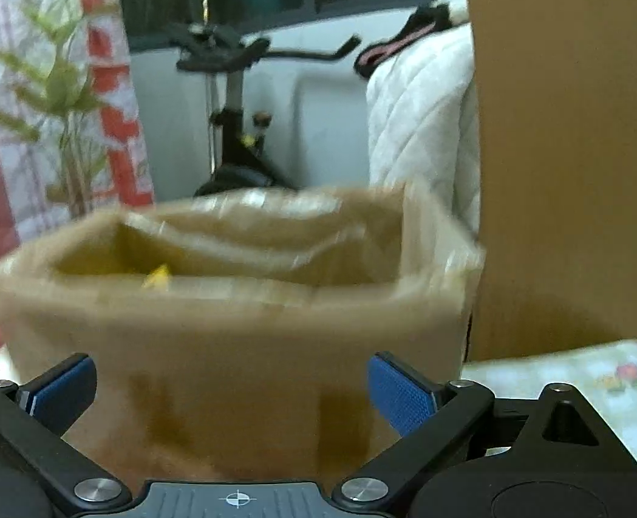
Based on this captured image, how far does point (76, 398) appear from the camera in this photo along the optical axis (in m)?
0.099

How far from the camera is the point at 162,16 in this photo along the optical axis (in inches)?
61.48

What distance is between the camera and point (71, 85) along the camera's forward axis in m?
0.916

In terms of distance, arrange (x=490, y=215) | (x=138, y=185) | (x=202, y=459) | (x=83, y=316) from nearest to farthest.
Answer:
(x=83, y=316)
(x=202, y=459)
(x=490, y=215)
(x=138, y=185)

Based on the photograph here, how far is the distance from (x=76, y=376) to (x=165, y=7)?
187.7cm

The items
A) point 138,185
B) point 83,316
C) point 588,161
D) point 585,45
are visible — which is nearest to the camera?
point 83,316

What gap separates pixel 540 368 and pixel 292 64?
4.174ft

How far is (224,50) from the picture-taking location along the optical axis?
3.829 feet

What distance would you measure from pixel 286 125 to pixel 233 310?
1423 mm

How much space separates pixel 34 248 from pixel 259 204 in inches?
7.83

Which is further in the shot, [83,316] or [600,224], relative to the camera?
[600,224]

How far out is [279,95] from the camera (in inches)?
59.48

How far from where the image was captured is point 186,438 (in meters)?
0.247

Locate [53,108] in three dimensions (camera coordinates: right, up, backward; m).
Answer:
(-0.615, 0.360, -0.893)

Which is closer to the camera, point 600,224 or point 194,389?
point 194,389

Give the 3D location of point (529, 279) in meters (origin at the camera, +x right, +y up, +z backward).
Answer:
(0.299, -0.029, -0.588)

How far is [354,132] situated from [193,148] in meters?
0.643

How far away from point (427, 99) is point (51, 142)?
83.7 centimetres

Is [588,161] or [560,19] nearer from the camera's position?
[560,19]

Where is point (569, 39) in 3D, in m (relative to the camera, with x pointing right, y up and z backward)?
(0.311, 0.252, -0.435)

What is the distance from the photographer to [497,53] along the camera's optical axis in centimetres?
49.9

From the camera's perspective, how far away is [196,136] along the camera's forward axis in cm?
164.4

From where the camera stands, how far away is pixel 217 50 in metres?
1.160
